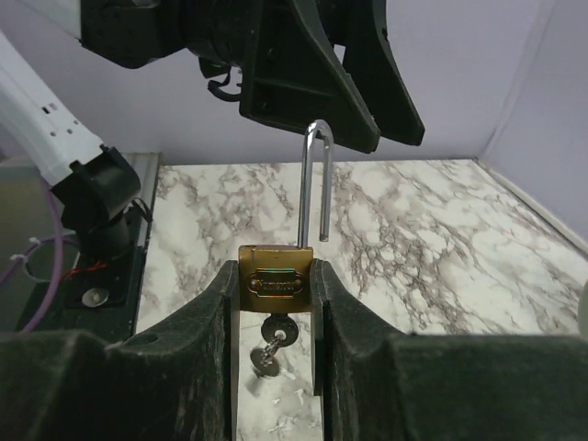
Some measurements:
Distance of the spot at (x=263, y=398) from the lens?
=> Around 37.3 centimetres.
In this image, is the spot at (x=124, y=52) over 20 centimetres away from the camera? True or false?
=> True.
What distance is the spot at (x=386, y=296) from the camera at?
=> 49.7 centimetres or so.
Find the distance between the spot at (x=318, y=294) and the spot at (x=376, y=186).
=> About 64.3 centimetres apart.
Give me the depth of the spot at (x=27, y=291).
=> Roughly 44.4 centimetres from the viewpoint.
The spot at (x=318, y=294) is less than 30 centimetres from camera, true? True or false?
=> True.
